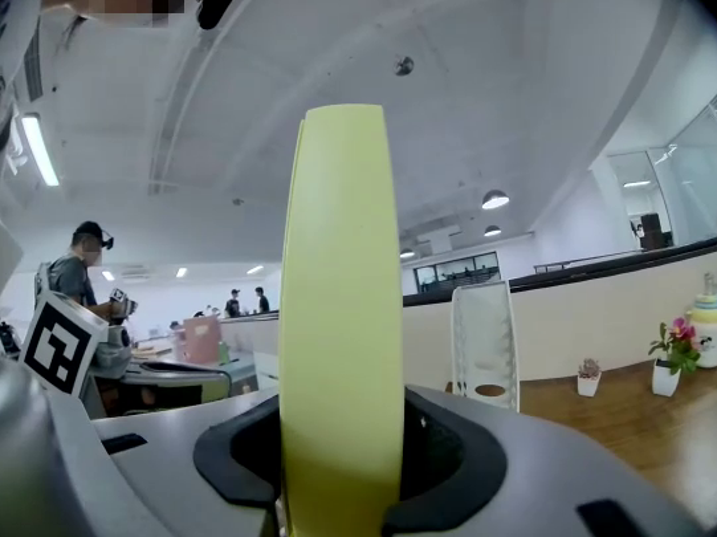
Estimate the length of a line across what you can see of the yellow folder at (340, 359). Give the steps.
Actual size ~ 4.7 cm
Edge pixels: (280, 359), (402, 359)
Apparent size = 402 - 280 = 122 px
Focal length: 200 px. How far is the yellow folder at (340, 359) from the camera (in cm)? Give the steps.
Distance from the camera = focal length * actual size / apparent size = 200 * 4.7 / 122 = 7.7 cm
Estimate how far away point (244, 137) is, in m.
2.246
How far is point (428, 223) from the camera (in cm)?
579.6
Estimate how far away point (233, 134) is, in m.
2.132
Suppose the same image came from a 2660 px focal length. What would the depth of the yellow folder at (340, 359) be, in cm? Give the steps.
Distance from the camera = focal length * actual size / apparent size = 2660 * 4.7 / 122 = 102.5 cm
